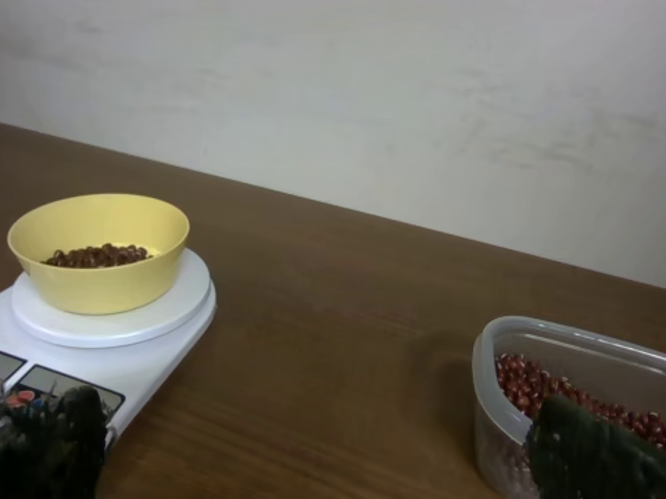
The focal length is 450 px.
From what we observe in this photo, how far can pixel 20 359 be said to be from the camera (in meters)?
0.28

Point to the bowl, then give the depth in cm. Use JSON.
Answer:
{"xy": [99, 250], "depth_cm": 36.2}

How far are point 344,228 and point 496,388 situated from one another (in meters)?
0.35

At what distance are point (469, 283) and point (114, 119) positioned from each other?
564mm

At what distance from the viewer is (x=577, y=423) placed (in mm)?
81

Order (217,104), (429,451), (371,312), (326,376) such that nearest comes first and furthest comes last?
(429,451)
(326,376)
(371,312)
(217,104)

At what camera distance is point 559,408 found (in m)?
0.09

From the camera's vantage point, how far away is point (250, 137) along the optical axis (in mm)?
633

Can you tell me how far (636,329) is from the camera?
0.48 metres

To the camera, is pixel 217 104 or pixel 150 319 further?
pixel 217 104

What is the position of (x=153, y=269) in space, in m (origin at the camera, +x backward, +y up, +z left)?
(-0.304, -0.014, 0.122)

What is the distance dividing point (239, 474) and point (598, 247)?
523mm

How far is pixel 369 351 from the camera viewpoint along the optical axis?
38.2 centimetres

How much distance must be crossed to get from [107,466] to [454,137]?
49.4cm

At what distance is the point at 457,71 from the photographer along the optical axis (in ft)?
1.74

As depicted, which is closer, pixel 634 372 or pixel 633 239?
pixel 634 372

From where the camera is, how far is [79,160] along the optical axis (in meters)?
0.64

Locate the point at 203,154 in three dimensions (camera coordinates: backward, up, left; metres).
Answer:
(-0.662, 0.141, 0.192)
